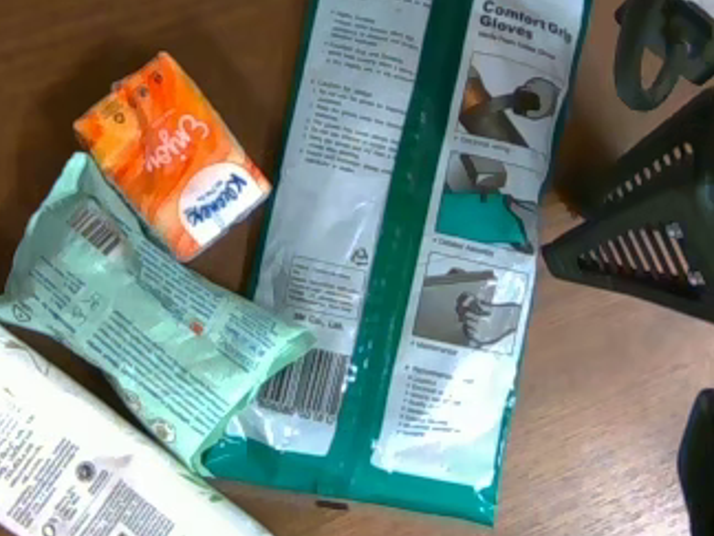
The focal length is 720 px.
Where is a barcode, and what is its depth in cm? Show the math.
Location: (298, 393)
Edge pixels: (296, 414), (310, 351)
Size in pixels = √((310 - 296)² + (414 - 351)²) = 65 px
Actual size ≈ 2.8 cm
Distance = focal length × actual size / size in pixels = 720 × 2.8 / 65 = 31.0 cm
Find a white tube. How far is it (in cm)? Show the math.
Location: (29, 448)
Edge pixels: (18, 534), (104, 406)
Size in pixels = √((104 - 18)² + (534 - 406)²) = 154 px
Actual size ≈ 6.0 cm
Distance = focal length × actual size / size in pixels = 720 × 6.0 / 154 = 28.1 cm
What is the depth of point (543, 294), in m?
0.352
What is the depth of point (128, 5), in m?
0.324
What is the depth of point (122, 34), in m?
0.323
